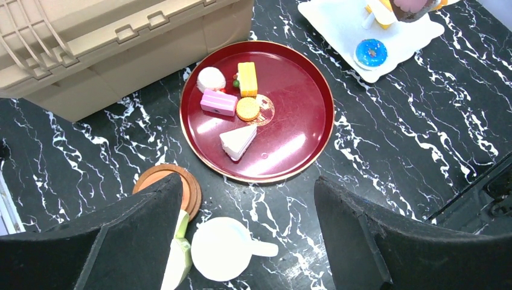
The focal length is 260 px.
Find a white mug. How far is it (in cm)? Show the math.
Position in the image: (224, 247)
Endpoints: (215, 218), (243, 270)
Size in the image = sqrt((243 - 215)^2 + (270 - 218)^2) = 59 px
Actual size: about 8.3 cm
Distance = focal length * actual size / size in the image = 260 * 8.3 / 59 = 36.6 cm
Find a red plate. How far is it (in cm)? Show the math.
Position in the image: (296, 120)
Endpoints: (181, 101), (333, 122)
Size in the image = sqrt((333 - 181)^2 + (122 - 101)^2) = 153 px
Actual size: about 30.1 cm
Distance = focal length * actual size / size in the image = 260 * 30.1 / 153 = 51.2 cm
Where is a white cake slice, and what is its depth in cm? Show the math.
Position in the image: (237, 139)
Endpoints: (237, 128), (244, 152)
Size in the image = sqrt((244 - 237)^2 + (152 - 128)^2) = 25 px
Actual size: about 4.5 cm
Distance = focal length * actual size / size in the image = 260 * 4.5 / 25 = 46.8 cm
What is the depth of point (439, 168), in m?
0.512
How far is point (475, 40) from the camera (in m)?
0.605
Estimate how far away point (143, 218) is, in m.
0.097
